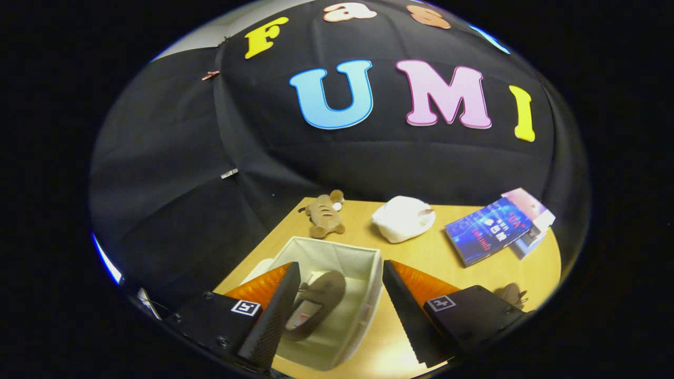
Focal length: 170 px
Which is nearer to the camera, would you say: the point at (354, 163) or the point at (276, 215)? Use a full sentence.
Between the point at (354, 163) and the point at (276, 215), the lens is nearest to the point at (354, 163).

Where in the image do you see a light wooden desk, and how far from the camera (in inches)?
(431, 252), 17 inches

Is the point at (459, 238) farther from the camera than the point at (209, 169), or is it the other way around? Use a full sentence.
Depth comparison of the point at (459, 238) and the point at (209, 169): the farther is the point at (209, 169).

